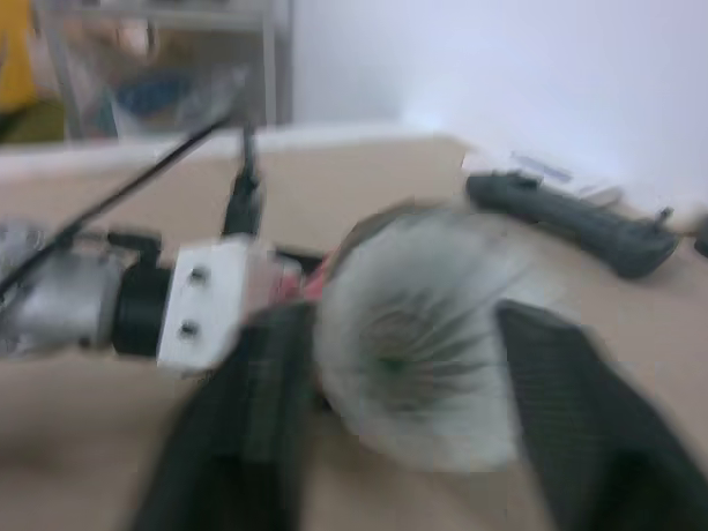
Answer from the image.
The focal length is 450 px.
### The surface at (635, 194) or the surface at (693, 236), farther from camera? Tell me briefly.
Looks like the surface at (635, 194).

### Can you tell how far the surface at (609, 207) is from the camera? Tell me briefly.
Roughly 570 mm from the viewpoint.

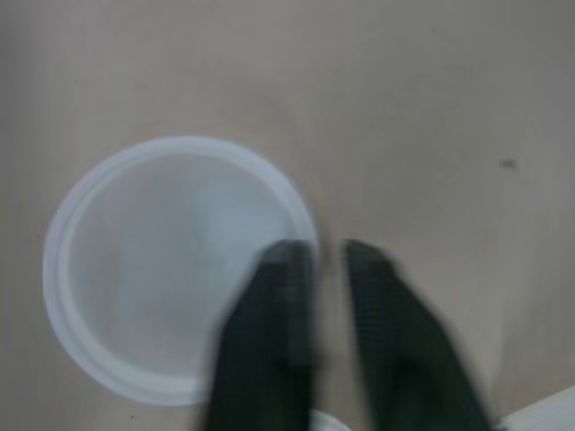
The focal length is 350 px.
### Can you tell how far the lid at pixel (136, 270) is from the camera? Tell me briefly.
Roughly 96 mm from the viewpoint.

